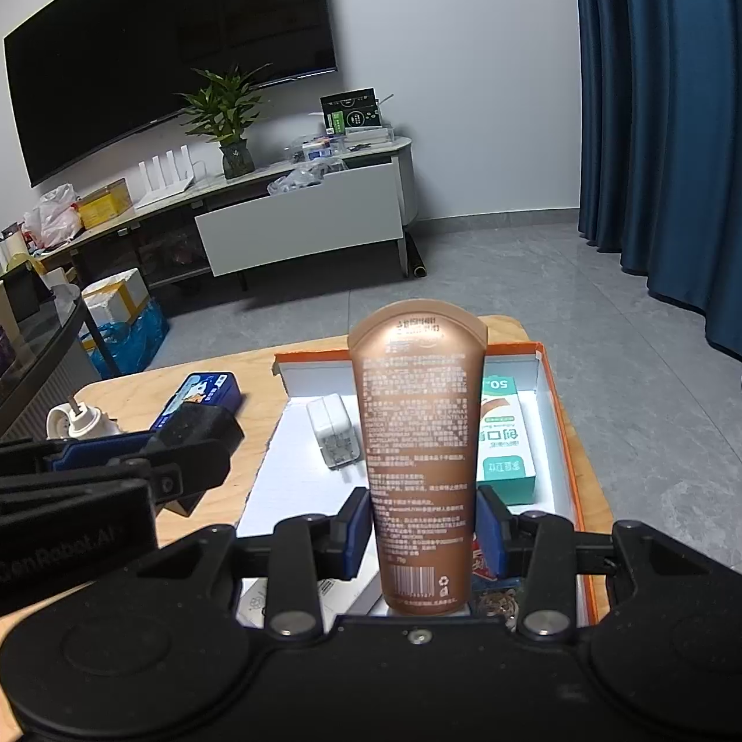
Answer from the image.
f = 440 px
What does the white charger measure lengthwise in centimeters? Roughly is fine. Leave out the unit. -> 5
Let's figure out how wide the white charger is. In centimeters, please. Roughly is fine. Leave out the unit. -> 3
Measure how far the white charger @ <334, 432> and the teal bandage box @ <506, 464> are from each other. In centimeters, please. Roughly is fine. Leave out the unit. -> 12
